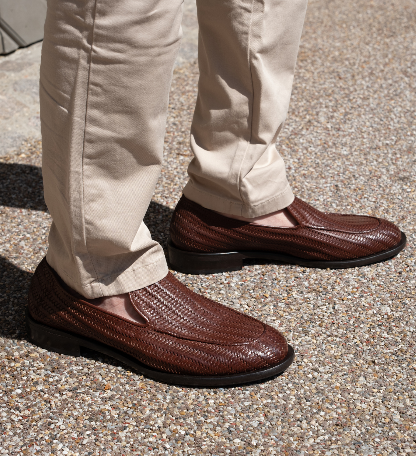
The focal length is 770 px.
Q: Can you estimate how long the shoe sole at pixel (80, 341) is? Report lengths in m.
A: 0.274 meters.
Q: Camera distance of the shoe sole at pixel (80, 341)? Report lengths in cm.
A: 82.9 centimeters.
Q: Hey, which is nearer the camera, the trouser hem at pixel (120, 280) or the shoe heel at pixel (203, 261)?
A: The trouser hem.
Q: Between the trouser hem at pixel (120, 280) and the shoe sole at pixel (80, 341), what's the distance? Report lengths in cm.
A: 9.2 centimeters.
